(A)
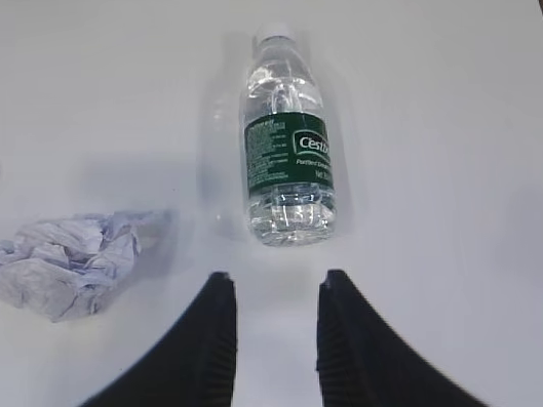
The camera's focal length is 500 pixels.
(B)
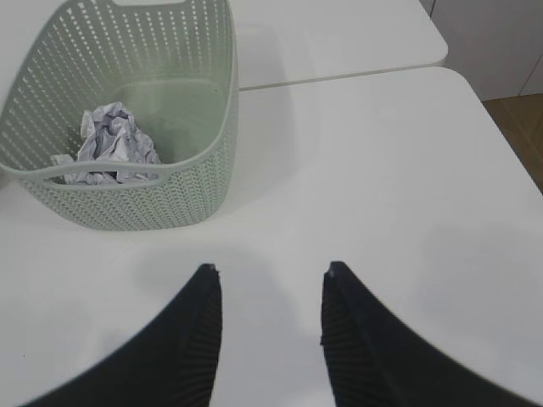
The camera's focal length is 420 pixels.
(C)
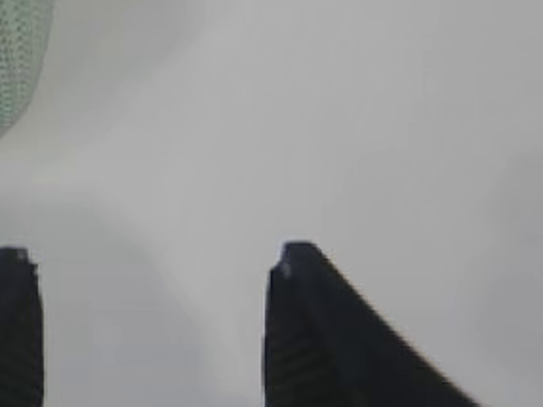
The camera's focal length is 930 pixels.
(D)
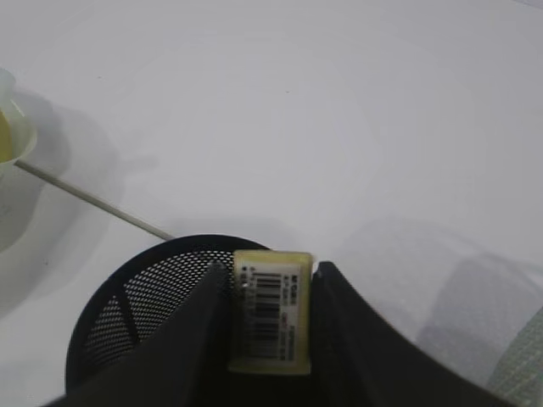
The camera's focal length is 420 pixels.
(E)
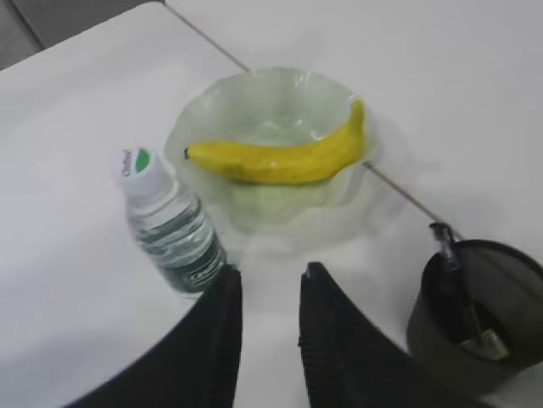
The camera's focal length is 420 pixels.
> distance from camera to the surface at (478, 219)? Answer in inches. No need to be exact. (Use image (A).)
15 in
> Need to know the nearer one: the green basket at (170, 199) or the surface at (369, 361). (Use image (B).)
the surface at (369, 361)
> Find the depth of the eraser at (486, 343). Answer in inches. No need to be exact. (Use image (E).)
13 in
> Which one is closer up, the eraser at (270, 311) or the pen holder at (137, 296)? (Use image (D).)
the eraser
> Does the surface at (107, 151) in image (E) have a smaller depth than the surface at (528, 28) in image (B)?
yes
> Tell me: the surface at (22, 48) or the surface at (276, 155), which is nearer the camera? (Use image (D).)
the surface at (276, 155)
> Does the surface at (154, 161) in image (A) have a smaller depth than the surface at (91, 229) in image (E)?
yes
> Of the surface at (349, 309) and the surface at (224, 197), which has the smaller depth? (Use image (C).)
the surface at (349, 309)
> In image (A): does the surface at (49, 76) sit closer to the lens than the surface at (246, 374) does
no
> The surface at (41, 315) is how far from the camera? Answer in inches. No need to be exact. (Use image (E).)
16 in
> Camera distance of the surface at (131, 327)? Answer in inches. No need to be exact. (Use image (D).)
7 in
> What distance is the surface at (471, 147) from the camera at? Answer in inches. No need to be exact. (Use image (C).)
13 in
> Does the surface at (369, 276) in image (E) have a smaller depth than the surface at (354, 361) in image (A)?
no
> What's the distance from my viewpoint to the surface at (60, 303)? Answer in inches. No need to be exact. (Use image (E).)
16 in
